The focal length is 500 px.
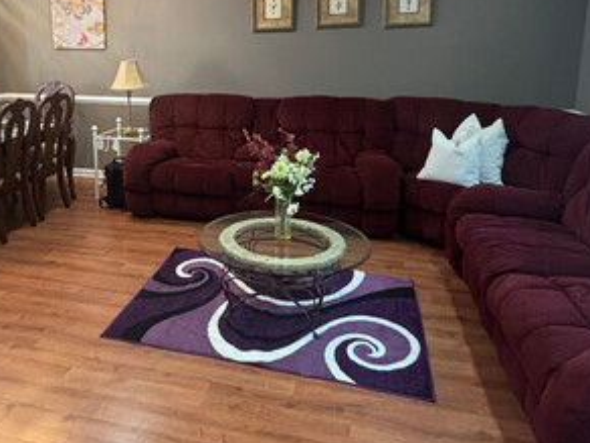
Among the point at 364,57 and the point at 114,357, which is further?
the point at 364,57

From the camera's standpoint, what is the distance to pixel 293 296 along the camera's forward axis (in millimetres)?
3086

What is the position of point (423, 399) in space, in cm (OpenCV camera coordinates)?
(50, 71, 241)

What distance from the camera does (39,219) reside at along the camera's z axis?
153 inches

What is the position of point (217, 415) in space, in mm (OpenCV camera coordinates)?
(-352, 767, 2175)

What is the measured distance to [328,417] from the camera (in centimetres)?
225

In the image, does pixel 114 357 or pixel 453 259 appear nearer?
pixel 114 357

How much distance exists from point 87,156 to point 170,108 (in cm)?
141

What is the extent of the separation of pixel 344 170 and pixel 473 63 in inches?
60.6

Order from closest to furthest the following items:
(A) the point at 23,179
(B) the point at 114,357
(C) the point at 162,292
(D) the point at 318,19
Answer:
(B) the point at 114,357, (C) the point at 162,292, (A) the point at 23,179, (D) the point at 318,19

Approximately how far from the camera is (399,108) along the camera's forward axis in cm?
427

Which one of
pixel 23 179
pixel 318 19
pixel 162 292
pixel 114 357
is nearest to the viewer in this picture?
pixel 114 357

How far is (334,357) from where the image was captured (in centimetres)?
260

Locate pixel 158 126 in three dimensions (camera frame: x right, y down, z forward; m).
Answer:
(-1.30, -0.90, 4.39)

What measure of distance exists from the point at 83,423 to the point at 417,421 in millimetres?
1339

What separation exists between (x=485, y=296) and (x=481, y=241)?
1.21ft

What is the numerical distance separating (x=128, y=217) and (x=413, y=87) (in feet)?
9.01

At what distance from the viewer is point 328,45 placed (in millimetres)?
4440

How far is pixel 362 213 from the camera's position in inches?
154

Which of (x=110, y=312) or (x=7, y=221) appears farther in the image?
(x=7, y=221)

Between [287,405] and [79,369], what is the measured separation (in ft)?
3.16

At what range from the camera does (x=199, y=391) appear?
7.50 ft

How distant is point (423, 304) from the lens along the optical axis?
10.3 feet
